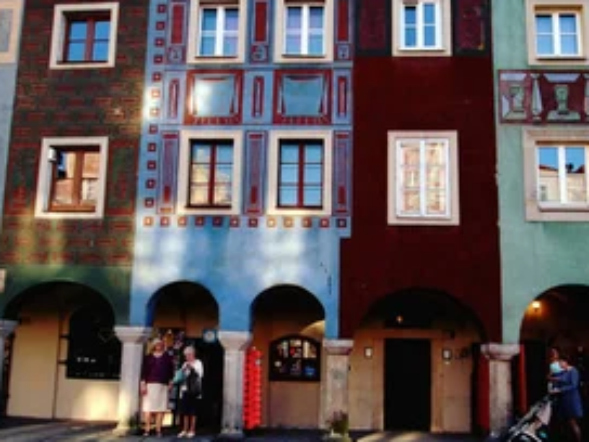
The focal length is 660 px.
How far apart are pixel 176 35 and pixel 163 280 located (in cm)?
608

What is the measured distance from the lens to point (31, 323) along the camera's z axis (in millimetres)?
17926

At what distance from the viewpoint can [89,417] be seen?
682 inches

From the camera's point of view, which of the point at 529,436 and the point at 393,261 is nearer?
the point at 529,436

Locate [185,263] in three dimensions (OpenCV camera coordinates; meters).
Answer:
(-2.52, 1.00, 15.19)

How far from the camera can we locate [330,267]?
14.7 meters

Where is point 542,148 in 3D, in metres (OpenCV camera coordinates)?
(5.73, -1.66, 15.11)

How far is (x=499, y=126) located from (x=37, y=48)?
37.7ft

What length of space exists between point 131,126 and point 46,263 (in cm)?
381

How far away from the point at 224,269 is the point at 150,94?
474cm

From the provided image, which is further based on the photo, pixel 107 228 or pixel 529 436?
pixel 107 228

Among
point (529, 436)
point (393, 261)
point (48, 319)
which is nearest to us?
point (529, 436)

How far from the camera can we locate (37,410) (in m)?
17.5

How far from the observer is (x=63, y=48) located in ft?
55.6

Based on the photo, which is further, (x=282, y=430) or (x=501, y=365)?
(x=282, y=430)

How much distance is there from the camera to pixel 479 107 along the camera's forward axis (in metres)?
15.3

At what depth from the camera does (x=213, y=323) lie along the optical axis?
17311 millimetres

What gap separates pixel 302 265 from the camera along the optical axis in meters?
14.9

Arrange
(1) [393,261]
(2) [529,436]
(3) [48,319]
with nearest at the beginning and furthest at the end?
(2) [529,436] → (1) [393,261] → (3) [48,319]

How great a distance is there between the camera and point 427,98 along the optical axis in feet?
50.5

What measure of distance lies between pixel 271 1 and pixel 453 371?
10.4 meters

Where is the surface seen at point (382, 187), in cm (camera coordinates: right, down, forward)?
(201, -75, 1499)

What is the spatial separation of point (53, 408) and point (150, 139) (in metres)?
7.73
